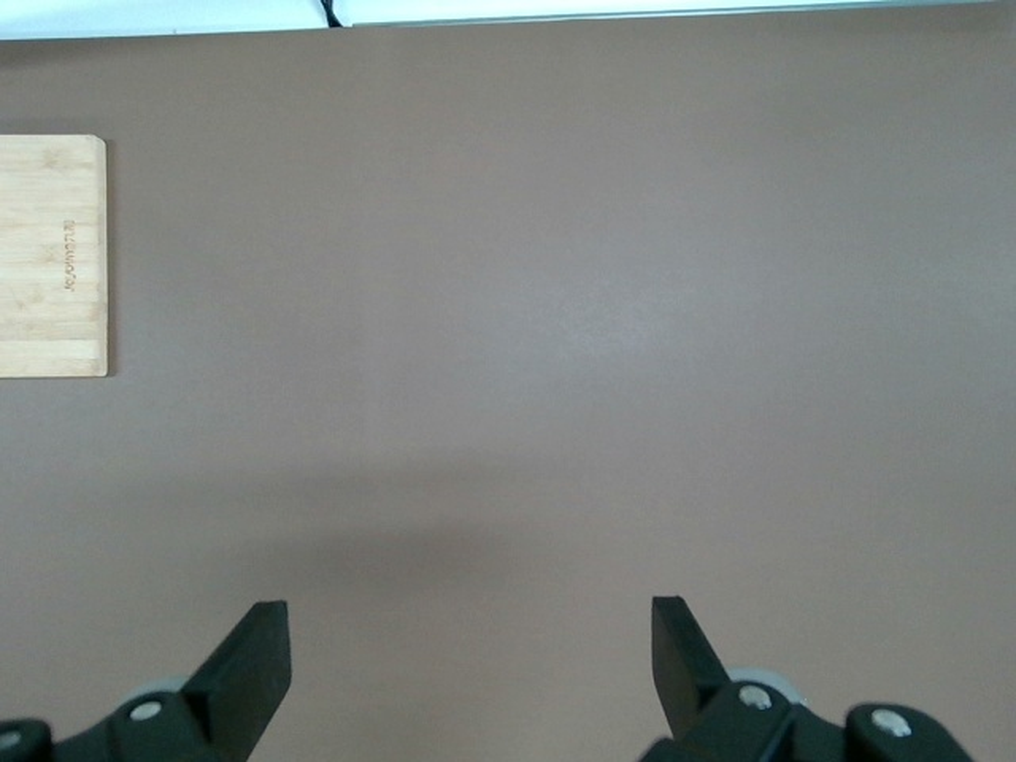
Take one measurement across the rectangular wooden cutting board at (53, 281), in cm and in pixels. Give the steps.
Actual span ≈ 23.6 cm
Opposite edges: (53, 135), (53, 375)
Span in the image = 375 - 135 = 240 px
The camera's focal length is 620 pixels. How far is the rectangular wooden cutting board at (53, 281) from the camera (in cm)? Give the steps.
Distance = focal length * actual span / span in the image = 620 * 23.6 / 240 = 61.0 cm
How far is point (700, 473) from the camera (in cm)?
61.8
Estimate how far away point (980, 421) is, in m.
0.62
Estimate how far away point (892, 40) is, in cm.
61.7
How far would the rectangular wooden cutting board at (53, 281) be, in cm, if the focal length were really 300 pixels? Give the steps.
Distance = focal length * actual span / span in the image = 300 * 23.6 / 240 = 29.5 cm
